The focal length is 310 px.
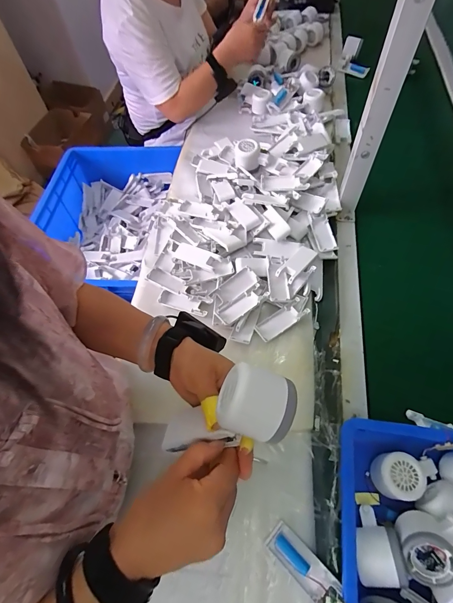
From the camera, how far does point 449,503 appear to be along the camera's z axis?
1.266 ft

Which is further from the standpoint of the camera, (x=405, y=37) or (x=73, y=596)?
(x=405, y=37)

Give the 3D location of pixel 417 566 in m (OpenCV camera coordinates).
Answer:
(0.222, 0.309, 0.352)

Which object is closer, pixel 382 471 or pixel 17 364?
pixel 17 364

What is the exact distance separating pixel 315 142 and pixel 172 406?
676 millimetres

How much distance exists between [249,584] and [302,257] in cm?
52.3

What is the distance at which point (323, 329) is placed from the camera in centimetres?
57.5

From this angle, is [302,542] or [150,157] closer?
[302,542]

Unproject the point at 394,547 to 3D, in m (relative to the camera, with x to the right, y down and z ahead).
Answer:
(0.201, 0.295, 0.363)

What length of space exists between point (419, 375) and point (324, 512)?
18.64 inches

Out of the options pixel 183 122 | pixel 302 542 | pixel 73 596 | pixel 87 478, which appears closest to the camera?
pixel 73 596

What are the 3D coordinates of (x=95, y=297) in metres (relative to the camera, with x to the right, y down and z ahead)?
(-0.172, -0.005, 0.413)

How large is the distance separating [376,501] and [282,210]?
54.3cm

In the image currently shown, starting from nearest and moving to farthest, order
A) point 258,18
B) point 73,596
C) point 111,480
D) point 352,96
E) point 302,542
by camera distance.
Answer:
point 73,596 < point 111,480 < point 302,542 < point 258,18 < point 352,96

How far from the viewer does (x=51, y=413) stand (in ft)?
0.827

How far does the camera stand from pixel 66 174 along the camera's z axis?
1.020m

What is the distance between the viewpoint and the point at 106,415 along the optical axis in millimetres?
317

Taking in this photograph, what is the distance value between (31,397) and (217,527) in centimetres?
17.3

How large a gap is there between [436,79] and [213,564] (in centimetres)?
135.7

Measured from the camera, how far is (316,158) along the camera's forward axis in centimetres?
71.3

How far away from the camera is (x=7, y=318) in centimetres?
24.1

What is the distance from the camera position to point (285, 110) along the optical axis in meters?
0.855

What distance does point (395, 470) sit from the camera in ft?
1.345
